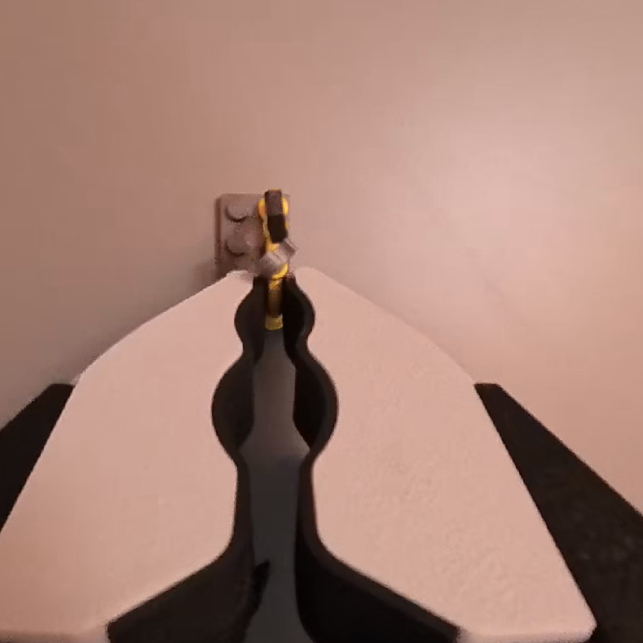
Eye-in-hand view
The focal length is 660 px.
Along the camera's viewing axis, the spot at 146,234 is 0.15 metres out.
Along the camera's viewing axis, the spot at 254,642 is 0.15 metres out.
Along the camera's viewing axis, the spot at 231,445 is 0.10 metres out.
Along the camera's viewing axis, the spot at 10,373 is 0.14 metres out.
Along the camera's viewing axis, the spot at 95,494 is 0.08 metres out.
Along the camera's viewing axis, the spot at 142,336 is 0.10 metres out.
